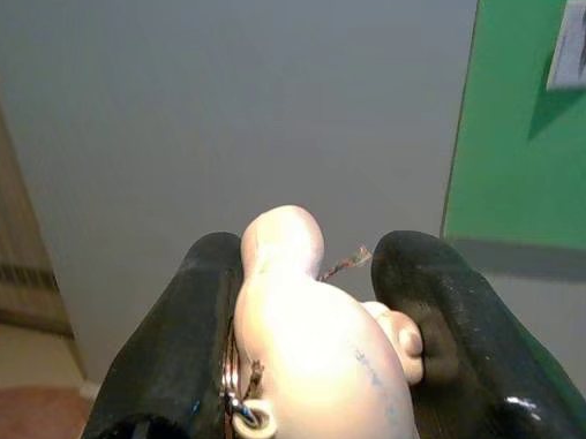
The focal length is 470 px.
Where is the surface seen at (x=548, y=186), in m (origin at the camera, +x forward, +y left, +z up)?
(0.516, -0.277, 0.036)

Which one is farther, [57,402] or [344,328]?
[57,402]

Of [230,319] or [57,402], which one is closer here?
[230,319]

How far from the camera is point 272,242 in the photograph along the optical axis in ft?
0.276

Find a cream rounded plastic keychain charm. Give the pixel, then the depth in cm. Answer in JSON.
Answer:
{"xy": [315, 366], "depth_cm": 6.1}

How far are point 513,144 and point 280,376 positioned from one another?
0.511 m

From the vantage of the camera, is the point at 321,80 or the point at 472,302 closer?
the point at 472,302

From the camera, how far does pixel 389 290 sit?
91 millimetres

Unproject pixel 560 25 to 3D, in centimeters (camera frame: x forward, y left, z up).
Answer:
(43.9, -24.7, 18.0)

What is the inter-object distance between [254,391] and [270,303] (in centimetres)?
1.2

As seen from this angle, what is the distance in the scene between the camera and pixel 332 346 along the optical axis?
0.204 feet

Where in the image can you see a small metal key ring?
[240, 406]

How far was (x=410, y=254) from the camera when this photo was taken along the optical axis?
8.8 cm

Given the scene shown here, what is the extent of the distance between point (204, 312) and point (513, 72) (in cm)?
48.9

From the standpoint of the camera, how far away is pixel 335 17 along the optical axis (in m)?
0.488

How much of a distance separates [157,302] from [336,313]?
28mm

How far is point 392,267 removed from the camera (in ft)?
0.302

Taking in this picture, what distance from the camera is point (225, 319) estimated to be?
0.227 ft

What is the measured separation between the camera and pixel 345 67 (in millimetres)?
511
